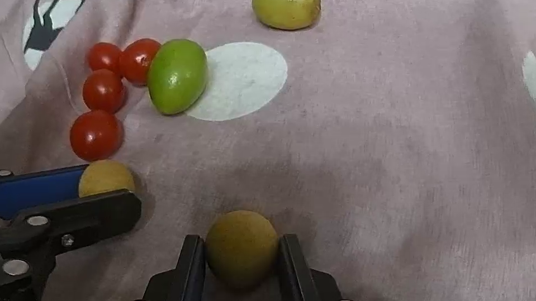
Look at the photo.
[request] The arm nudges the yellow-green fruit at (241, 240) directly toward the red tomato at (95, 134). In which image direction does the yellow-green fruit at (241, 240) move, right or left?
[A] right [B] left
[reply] B
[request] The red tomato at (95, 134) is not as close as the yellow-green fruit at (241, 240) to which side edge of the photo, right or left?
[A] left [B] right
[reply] B
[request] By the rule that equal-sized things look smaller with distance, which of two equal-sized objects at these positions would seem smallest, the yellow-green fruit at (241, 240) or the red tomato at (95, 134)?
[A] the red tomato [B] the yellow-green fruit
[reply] A
